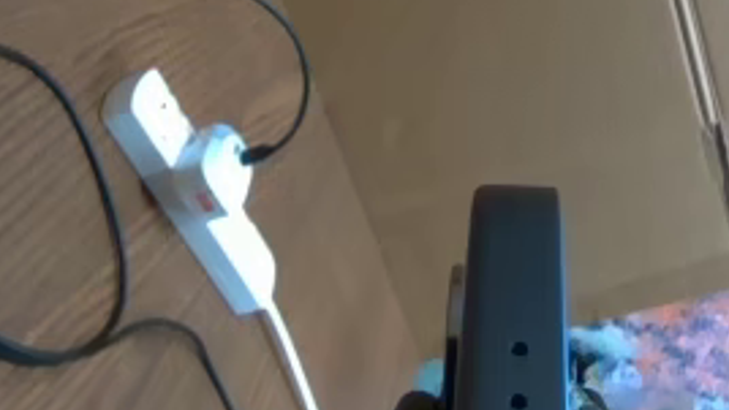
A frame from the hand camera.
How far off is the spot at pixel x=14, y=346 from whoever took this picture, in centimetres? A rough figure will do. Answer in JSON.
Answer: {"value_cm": 46}
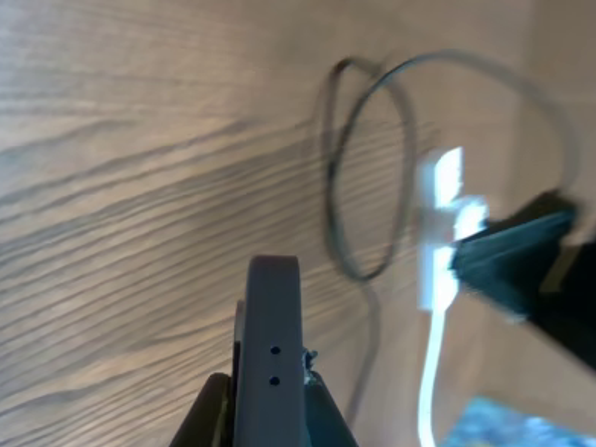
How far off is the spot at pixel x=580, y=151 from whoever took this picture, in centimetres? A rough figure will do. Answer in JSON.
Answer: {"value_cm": 88}
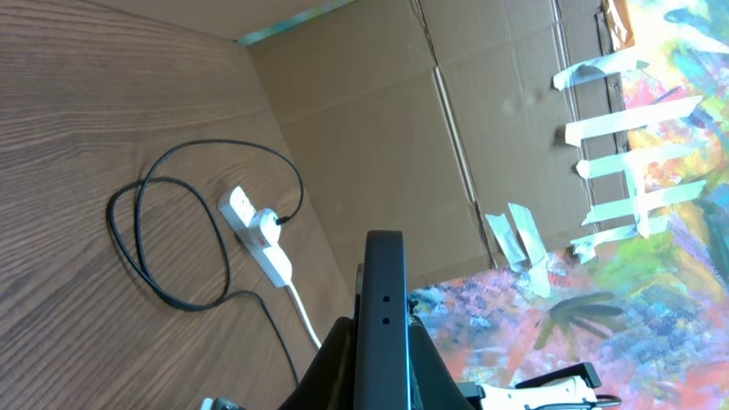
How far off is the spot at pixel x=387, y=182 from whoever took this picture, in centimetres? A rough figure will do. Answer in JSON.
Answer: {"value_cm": 102}
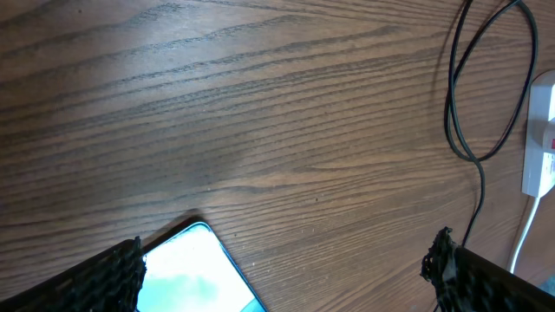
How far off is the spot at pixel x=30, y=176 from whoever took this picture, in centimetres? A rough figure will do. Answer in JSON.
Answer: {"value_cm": 16}
